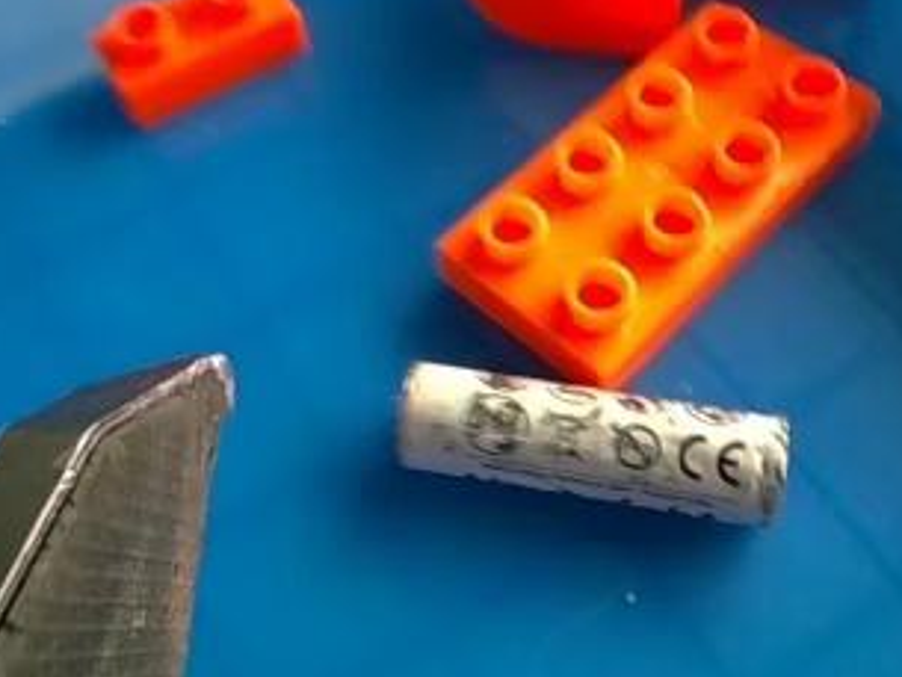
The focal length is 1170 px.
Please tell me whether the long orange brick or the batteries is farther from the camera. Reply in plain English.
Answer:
In this photo, of the long orange brick and the batteries, the more distant one is the long orange brick.
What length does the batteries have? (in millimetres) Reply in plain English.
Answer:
Physically, the batteries is about 50 millimeters in length.
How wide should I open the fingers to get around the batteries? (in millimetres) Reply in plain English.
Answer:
The real width of the batteries is roughly 14 millimeters.
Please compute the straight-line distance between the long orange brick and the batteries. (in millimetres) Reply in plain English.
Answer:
Measured point to point, the long orange brick and the batteries are 45 millimeters apart.
